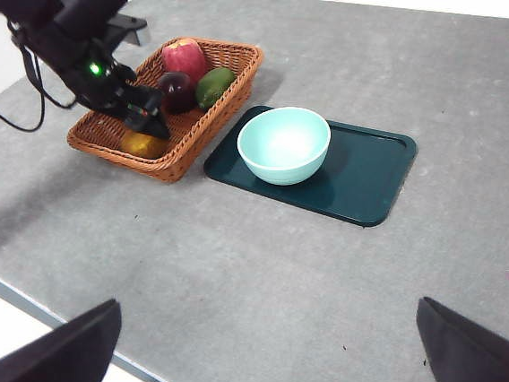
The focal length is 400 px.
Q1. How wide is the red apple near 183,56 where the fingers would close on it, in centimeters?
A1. roughly 6.4 centimeters

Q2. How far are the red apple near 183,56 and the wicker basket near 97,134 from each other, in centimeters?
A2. roughly 18.4 centimeters

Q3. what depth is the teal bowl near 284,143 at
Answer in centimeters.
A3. roughly 56.5 centimeters

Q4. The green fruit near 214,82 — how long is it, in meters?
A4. roughly 0.072 meters

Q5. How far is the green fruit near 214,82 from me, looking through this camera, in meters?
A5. roughly 0.618 meters

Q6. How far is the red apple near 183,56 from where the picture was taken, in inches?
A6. roughly 25.6 inches

